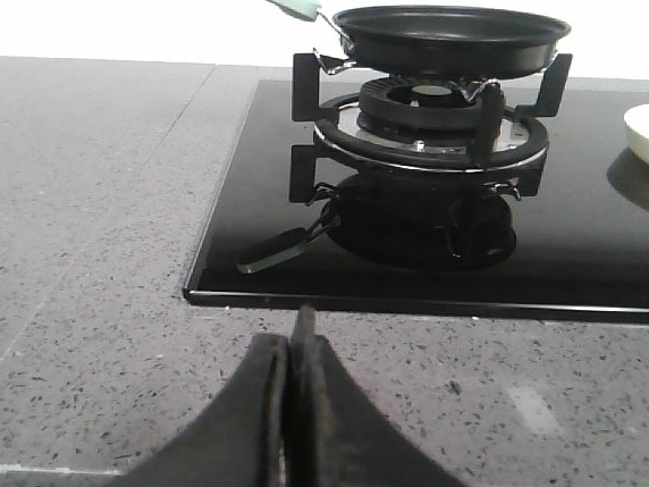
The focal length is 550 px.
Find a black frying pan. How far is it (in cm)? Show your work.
Position in the image: (437, 42)
Endpoints: (352, 39), (554, 46)
Apparent size = sqrt((554 - 352)^2 + (46 - 39)^2) = 202 px
Real size: about 13.1 cm
Depth = focal length * real size / apparent size = 550 * 13.1 / 202 = 35.7 cm
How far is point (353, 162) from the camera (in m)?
0.386
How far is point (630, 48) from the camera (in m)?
0.677
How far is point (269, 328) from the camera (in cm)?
23.0
